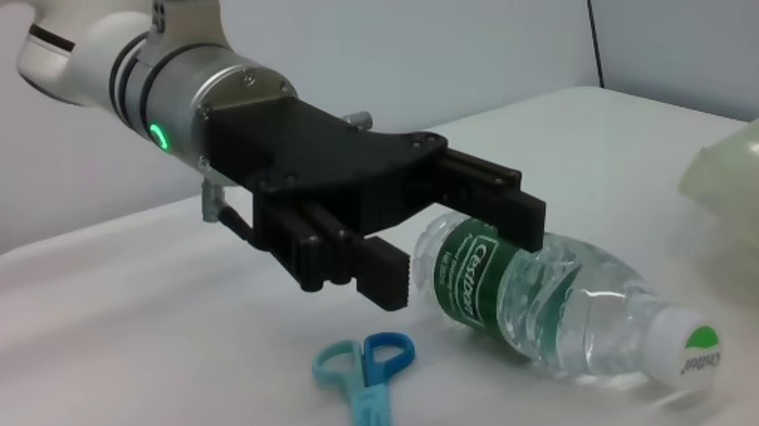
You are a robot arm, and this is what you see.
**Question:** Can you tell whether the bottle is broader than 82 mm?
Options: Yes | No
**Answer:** No

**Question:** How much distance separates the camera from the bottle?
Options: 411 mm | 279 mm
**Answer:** 411 mm

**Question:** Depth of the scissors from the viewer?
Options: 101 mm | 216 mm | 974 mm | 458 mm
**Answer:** 458 mm

